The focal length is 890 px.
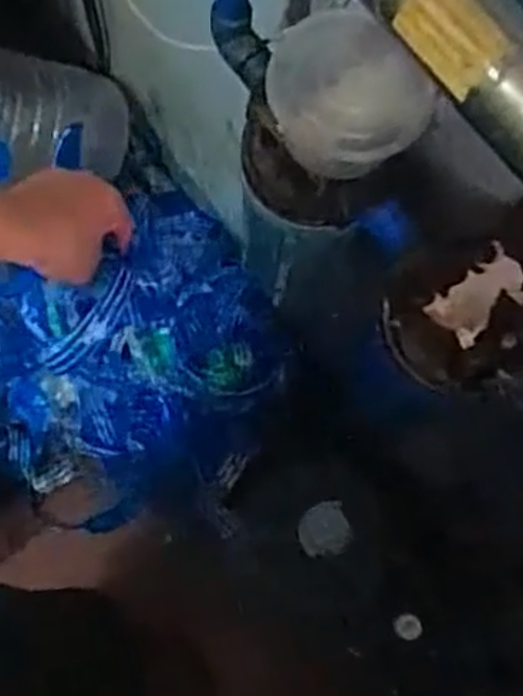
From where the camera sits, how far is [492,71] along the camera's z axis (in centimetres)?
48.5

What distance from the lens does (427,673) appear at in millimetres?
1198

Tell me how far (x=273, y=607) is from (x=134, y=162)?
2.336 feet

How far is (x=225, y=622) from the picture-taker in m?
1.259

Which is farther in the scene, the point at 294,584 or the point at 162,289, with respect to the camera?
the point at 294,584

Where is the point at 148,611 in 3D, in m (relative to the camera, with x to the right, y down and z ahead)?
(-0.163, 0.377, 1.271)

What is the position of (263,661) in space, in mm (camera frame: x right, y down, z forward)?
(1, 437, 1250)

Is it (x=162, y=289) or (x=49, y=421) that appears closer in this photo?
(x=162, y=289)

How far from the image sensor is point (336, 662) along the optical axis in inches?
48.36

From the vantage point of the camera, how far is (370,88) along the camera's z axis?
26.16 inches

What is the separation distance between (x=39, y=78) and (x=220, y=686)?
3.065ft

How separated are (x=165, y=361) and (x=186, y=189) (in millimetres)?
512

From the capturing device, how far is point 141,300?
3.223ft

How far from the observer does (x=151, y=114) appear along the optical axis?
138.0 cm

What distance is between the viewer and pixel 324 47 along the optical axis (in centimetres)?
64.6

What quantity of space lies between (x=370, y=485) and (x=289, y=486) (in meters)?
0.111

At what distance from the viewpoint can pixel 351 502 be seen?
1208 mm

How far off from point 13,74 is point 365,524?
83.5 centimetres

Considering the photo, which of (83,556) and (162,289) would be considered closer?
(162,289)

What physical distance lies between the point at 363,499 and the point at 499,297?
60.2 cm

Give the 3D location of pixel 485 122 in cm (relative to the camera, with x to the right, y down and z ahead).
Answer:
(12.7, -12.9, 50.9)
